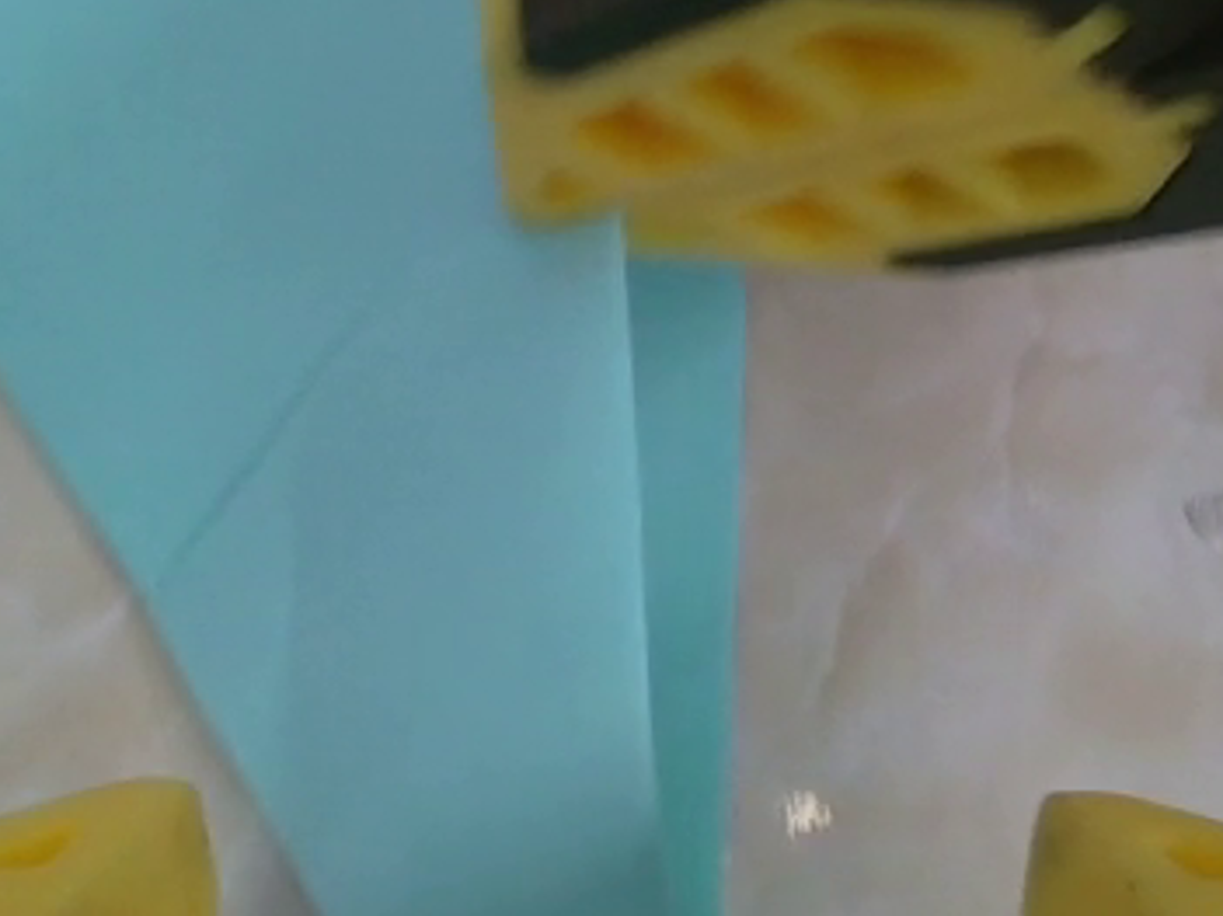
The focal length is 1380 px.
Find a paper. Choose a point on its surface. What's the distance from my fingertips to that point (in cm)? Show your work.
Where the fingertips would meet: pixel (623, 856), depth ~ 9.4 cm
Paper: pixel (165, 127), depth ~ 18.2 cm
Ahead = object depth - fingertip depth = 18.2 - 9.4 = 8.8 cm
Right of the fingertips ~ -6.0 cm
Down from the fingertips ~ -6.5 cm
Straight-line distance = sqrt(ahead**2 + right**2 + down**2) = sqrt(8.8**2 + (-6.0)**2 + (-6.5)**2) = 12.5 cm
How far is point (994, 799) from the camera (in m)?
0.152
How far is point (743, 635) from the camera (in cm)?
16.0
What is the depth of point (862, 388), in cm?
17.6
